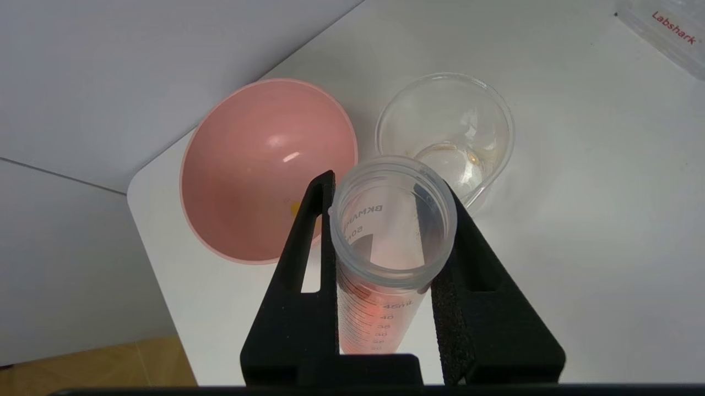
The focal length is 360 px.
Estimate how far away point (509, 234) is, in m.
0.288
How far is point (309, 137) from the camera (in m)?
0.328
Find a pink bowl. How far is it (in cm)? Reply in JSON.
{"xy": [275, 136], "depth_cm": 33.6}
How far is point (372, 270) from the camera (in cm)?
8.7
